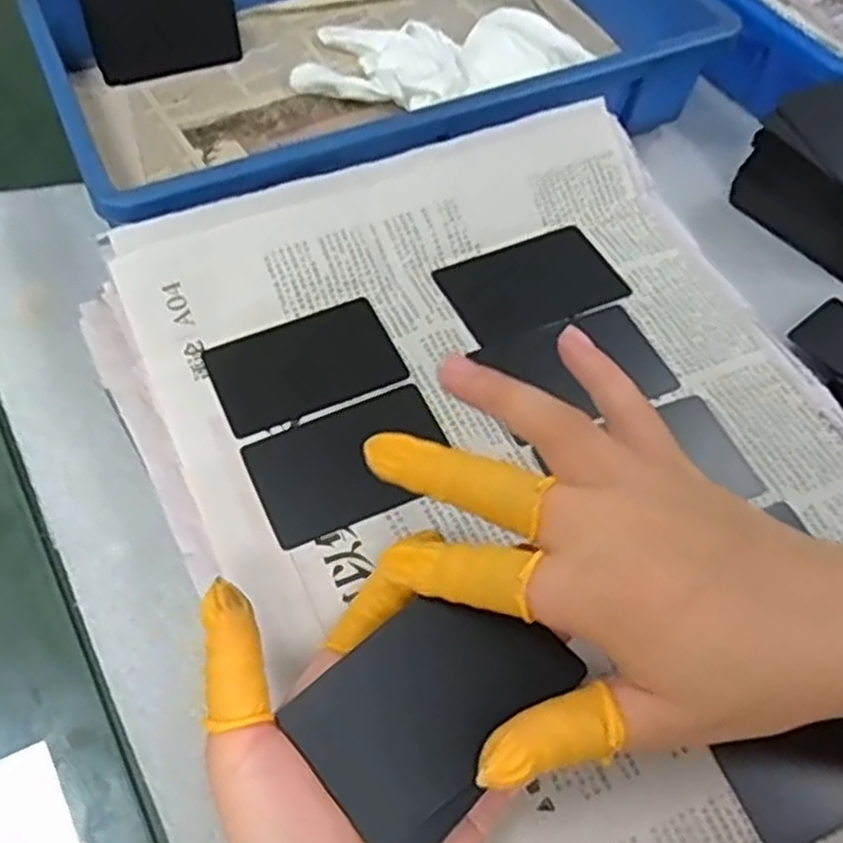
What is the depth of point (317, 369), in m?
0.38
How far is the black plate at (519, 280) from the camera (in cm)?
40.8
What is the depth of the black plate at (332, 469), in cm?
35.4
